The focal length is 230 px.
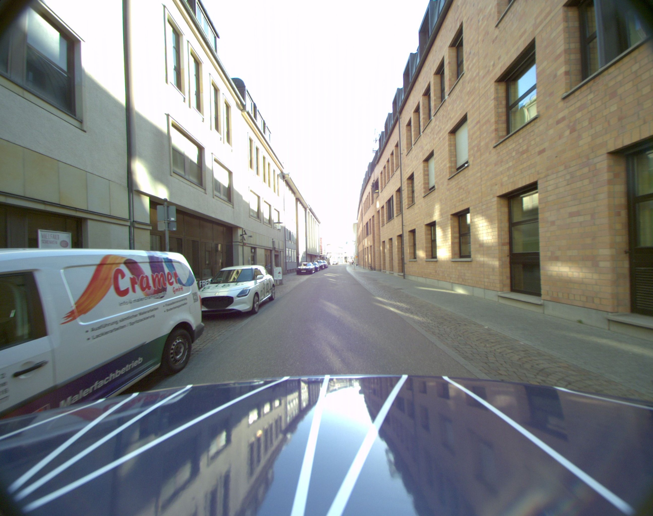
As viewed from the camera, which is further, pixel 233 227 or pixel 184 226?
pixel 233 227

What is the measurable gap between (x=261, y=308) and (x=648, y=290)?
31.0 feet

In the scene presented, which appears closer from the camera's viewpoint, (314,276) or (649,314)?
(649,314)

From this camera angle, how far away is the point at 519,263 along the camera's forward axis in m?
7.17

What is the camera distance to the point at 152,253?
8412mm

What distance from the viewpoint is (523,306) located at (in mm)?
6497

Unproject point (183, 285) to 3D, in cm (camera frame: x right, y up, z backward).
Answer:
(-236, -40, -376)

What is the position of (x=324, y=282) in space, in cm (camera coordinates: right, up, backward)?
(-25, -160, -1708)

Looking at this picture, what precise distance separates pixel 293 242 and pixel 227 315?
2544 cm

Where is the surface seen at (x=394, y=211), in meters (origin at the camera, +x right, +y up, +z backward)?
(5.85, 4.24, -19.99)

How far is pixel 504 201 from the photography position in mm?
7439

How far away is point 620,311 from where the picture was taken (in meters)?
4.45

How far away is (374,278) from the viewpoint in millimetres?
20400

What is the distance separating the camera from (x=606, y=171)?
4491 mm

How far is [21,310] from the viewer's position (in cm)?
178

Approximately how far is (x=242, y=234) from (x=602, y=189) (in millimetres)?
15751

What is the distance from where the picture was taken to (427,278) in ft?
43.2

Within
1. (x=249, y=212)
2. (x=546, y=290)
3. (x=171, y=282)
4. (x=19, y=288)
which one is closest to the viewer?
(x=19, y=288)

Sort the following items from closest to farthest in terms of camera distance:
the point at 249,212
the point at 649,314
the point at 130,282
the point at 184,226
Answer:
the point at 130,282
the point at 649,314
the point at 184,226
the point at 249,212

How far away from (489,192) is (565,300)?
4.07m

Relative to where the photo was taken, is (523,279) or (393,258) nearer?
(523,279)

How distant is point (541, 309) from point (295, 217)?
29.9 metres

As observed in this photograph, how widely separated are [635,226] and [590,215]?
2.10ft
